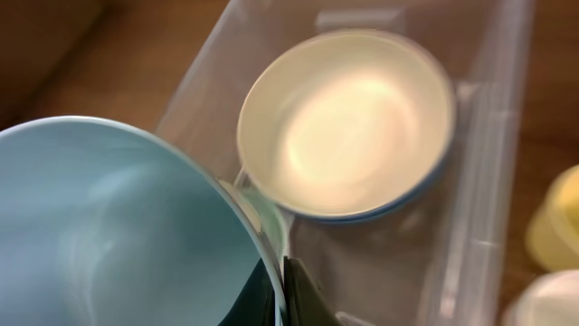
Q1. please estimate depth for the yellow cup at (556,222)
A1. Approximately 18.5 cm.

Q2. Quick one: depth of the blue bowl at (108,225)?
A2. Approximately 14.2 cm.

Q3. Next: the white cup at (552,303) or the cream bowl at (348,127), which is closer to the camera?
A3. The white cup.

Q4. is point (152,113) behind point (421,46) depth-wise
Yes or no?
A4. Yes.

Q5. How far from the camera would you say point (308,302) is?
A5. Approximately 6.3 cm.

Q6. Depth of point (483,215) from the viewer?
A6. Approximately 27.0 cm.

